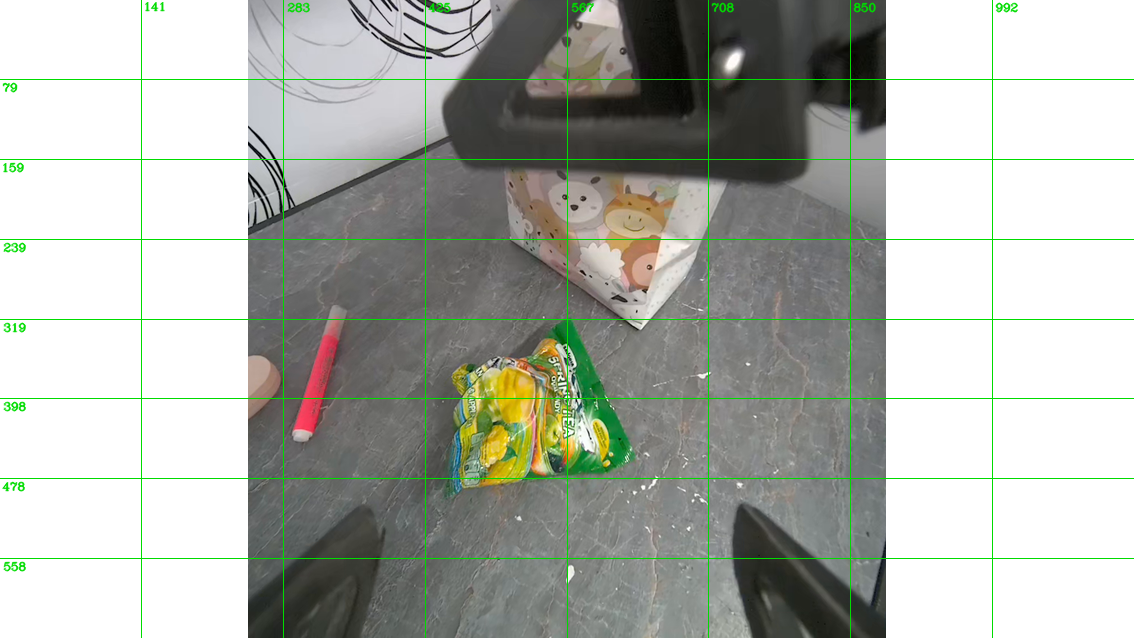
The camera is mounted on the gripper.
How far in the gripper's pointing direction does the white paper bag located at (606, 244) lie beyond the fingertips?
approximately 290 mm
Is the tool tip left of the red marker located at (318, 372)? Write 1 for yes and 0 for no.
0
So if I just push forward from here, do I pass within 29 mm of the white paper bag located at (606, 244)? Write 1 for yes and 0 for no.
0
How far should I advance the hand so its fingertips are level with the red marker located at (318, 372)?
approximately 228 mm
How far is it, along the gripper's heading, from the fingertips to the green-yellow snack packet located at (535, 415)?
approximately 168 mm
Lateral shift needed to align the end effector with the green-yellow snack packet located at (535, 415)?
17 mm to the left
